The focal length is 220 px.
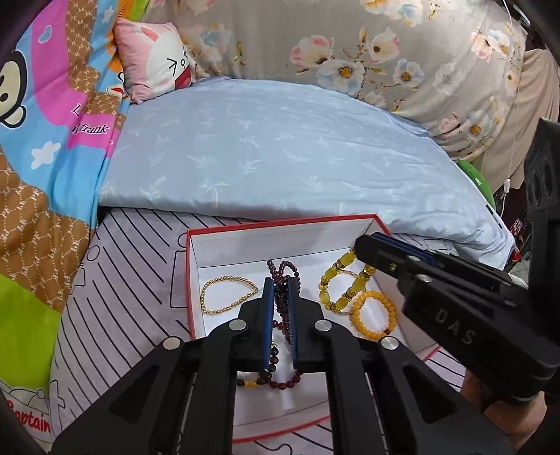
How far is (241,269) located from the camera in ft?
0.80

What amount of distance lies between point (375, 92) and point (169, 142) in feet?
3.17

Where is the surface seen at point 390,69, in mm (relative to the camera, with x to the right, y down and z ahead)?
(511, -735, 699)

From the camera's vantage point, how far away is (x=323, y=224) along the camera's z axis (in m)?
0.24

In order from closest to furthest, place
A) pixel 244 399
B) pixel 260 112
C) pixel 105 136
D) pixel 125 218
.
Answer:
pixel 244 399, pixel 125 218, pixel 105 136, pixel 260 112

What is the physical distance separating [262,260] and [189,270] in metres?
0.10

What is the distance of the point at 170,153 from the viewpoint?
1.042 feet

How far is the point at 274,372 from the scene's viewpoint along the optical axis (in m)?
0.17

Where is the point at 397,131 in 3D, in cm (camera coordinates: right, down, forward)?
(51.4, -41.9, 77.5)

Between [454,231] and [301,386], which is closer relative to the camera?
[301,386]

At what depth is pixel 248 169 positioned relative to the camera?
32.3 centimetres

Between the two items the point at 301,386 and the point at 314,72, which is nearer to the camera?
the point at 301,386

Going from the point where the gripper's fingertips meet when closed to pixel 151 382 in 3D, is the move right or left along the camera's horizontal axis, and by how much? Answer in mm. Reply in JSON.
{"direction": "left", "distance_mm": 42}

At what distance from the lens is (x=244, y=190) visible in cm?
28.9

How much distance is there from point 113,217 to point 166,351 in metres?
0.29

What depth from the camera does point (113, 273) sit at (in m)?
0.20

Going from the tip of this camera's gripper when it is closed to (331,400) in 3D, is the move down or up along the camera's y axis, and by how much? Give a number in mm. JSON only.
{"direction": "down", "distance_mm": 17}

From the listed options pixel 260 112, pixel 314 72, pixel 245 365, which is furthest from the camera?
pixel 314 72

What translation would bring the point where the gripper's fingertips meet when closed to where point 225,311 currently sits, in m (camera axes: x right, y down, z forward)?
(-0.055, 0.051, 0.075)

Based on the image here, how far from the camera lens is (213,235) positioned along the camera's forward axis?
0.662ft

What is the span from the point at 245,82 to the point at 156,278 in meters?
0.84

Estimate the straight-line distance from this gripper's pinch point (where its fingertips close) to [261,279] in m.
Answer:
0.11

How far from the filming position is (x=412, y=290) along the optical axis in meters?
0.07

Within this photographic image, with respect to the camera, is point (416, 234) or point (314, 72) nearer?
point (416, 234)

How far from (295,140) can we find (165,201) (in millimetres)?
298

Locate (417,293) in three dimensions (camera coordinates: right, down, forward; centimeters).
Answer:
(5.5, 2.6, 7.0)

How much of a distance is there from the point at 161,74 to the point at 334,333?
0.83 m
